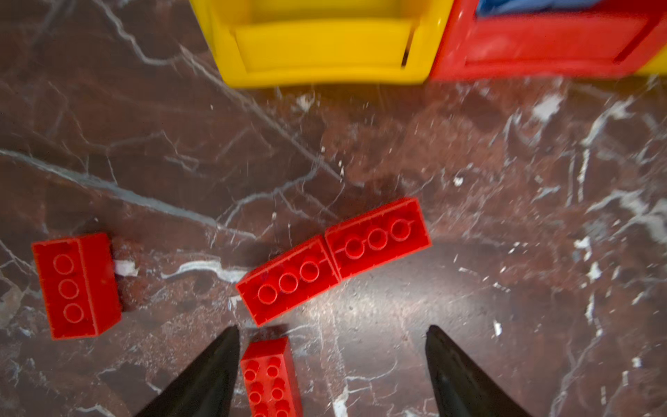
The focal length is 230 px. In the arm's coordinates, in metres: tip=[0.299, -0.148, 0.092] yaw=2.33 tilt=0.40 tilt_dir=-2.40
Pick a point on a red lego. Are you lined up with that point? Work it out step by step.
Red lego: at (75, 262)
Going straight down, the gripper lands at: (329, 282)
Gap right in the image ≈ -0.171 m
Gap up in the image ≈ 0.013 m
Image right, in the arm's axes = (cos(yaw), sin(yaw)) = (cos(2.33), sin(2.33)) = (-0.688, 0.725)
Image up, in the arm's axes = (-sin(yaw), cos(yaw)) = (-0.725, -0.688)
Move = gap right × image right + gap up × image up = -0.171 × (-0.688, 0.725) + 0.013 × (-0.725, -0.688) = (0.108, -0.133) m
New position = tip + move = (0.299, -0.148) + (0.108, -0.133) = (0.407, -0.281) m
Length of the move = √(0.108² + (-0.133)²) = 0.171 m
Lined up (within 0.02 m)? 0.171 ≥ 0.02, so no
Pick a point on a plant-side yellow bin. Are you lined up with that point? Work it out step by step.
Plant-side yellow bin: at (276, 42)
Going straight down, the gripper lands at: (329, 282)
Gap right in the image ≈ -0.027 m
Gap up in the image ≈ 0.129 m
Image right, in the arm's axes = (cos(yaw), sin(yaw)) = (cos(2.33), sin(2.33)) = (-0.688, 0.725)
Image up, in the arm's axes = (-sin(yaw), cos(yaw)) = (-0.725, -0.688)
Move = gap right × image right + gap up × image up = -0.027 × (-0.688, 0.725) + 0.129 × (-0.725, -0.688) = (-0.075, -0.108) m
New position = tip + move = (0.299, -0.148) + (-0.075, -0.108) = (0.224, -0.256) m
Length of the move = √((-0.075)² + (-0.108)²) = 0.131 m
Lined up (within 0.02 m)? 0.131 ≥ 0.02, so no
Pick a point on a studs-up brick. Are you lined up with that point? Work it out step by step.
Studs-up brick: at (267, 365)
Going straight down, the gripper lands at: (329, 282)
Gap right in the image ≈ -0.044 m
Gap up in the image ≈ -0.058 m
Image right, in the arm's axes = (cos(yaw), sin(yaw)) = (cos(2.33), sin(2.33)) = (-0.688, 0.725)
Image up, in the arm's axes = (-sin(yaw), cos(yaw)) = (-0.725, -0.688)
Move = gap right × image right + gap up × image up = -0.044 × (-0.688, 0.725) + (-0.058) × (-0.725, -0.688) = (0.072, 0.008) m
New position = tip + move = (0.299, -0.148) + (0.072, 0.008) = (0.371, -0.140) m
Length of the move = √(0.072² + 0.008²) = 0.072 m
Lined up (within 0.02 m)? 0.072 ≥ 0.02, so no
